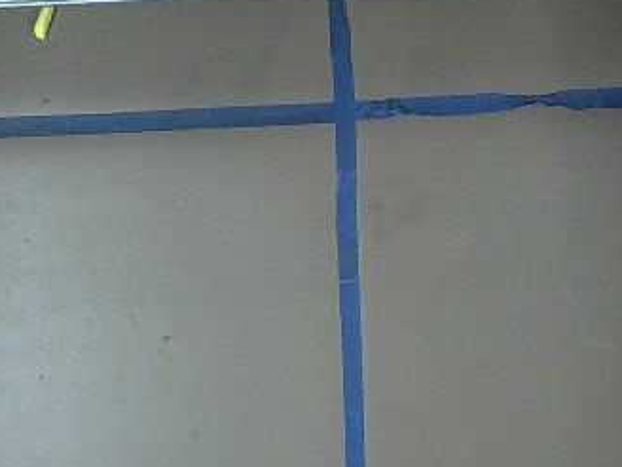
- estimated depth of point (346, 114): 435 millimetres
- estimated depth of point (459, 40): 433 millimetres
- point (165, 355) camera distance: 446 millimetres
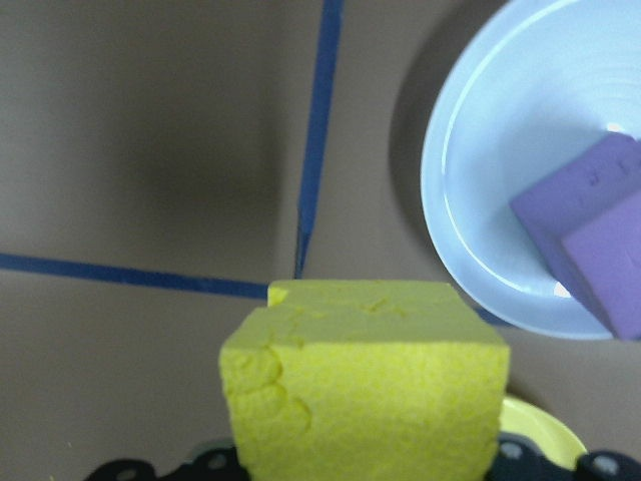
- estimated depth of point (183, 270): 260 millimetres
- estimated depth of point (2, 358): 282 millimetres
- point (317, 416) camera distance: 100 millimetres
